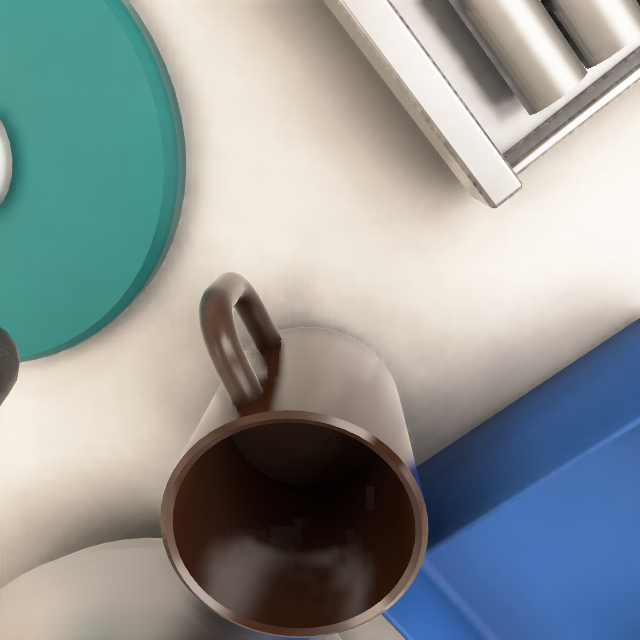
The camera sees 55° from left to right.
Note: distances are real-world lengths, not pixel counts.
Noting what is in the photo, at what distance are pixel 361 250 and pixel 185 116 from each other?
8.9 cm

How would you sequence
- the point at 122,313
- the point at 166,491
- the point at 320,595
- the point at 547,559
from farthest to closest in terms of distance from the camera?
the point at 547,559 → the point at 122,313 → the point at 320,595 → the point at 166,491

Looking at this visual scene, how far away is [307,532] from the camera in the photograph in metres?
0.26

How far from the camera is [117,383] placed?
280mm

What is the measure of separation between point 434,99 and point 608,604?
259 mm

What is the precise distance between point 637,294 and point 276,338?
152 mm

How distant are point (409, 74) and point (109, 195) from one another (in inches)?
4.73

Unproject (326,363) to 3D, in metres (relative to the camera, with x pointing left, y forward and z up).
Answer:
(-0.002, 0.224, -0.016)

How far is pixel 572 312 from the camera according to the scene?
26.1cm

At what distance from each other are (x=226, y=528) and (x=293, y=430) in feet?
0.18

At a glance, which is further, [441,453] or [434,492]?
[441,453]

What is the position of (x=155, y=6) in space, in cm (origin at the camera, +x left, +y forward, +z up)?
(6.2, 23.1, 11.8)

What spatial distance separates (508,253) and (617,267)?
4.5 cm

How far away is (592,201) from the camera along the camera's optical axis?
0.808 feet

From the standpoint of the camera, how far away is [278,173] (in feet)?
0.81

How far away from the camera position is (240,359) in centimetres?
19.2

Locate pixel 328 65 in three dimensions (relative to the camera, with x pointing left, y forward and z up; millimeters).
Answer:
(-3, 235, 97)

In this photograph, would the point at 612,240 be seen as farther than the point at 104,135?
Yes

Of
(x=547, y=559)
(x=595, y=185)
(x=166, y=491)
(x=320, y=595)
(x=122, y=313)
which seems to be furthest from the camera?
(x=547, y=559)

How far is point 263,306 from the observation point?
0.24 m

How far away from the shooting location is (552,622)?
308 mm

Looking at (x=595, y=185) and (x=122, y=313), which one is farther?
(x=122, y=313)

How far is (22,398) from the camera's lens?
28.5cm
